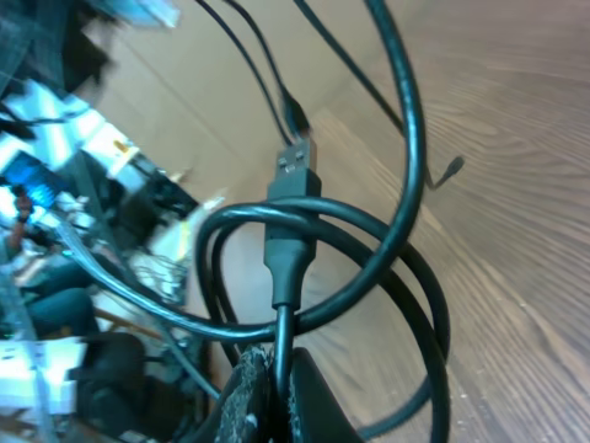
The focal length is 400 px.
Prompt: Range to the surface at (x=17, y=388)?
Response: 38.1 cm

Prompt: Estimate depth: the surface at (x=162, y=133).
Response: 88.5 cm

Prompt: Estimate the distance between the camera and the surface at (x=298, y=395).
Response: 6.9 cm

